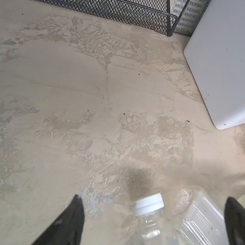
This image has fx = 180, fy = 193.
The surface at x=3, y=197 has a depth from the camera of 27.2 centimetres.
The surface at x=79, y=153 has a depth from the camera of 30.1 centimetres.
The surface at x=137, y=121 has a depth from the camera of 33.1 centimetres.
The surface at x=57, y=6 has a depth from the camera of 39.5 centimetres.
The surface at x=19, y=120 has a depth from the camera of 30.6 centimetres.
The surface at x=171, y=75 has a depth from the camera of 37.8 centimetres.
